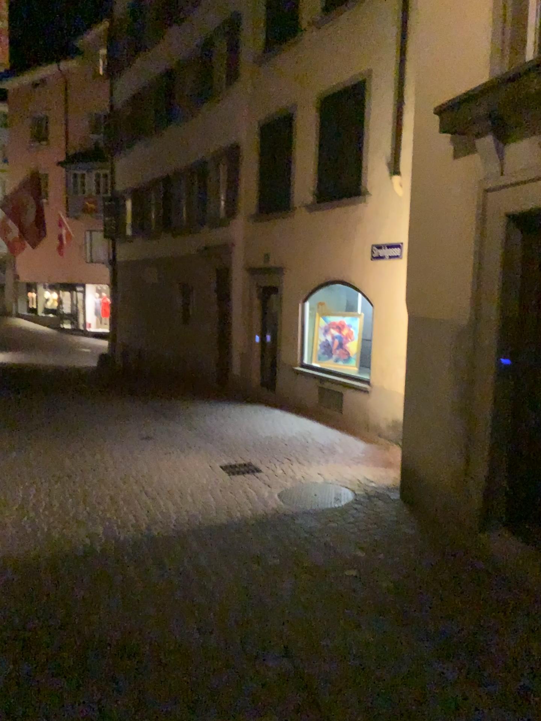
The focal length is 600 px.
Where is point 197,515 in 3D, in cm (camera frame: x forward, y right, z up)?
(484, -58, -131)

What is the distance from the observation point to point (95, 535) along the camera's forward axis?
445 cm

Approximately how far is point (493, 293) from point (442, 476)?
1.51 m

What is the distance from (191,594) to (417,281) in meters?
2.93

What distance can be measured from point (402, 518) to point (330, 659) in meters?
2.20

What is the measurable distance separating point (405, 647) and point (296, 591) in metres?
0.81

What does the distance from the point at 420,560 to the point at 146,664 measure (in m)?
2.04

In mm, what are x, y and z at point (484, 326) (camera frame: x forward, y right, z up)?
(4426, 1581, 190)

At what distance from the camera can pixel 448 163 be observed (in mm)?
4680

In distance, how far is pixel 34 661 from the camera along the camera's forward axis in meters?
2.85

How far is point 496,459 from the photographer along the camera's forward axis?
447cm

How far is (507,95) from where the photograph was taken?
3.73 meters

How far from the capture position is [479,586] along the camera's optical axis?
146 inches

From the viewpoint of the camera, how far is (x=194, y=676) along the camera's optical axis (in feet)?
8.97

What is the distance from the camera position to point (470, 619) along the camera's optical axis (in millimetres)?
3301

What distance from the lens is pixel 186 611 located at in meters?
3.38

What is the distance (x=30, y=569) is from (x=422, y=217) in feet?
12.6

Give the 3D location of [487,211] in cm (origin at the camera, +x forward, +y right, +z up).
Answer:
(430, 156, 101)
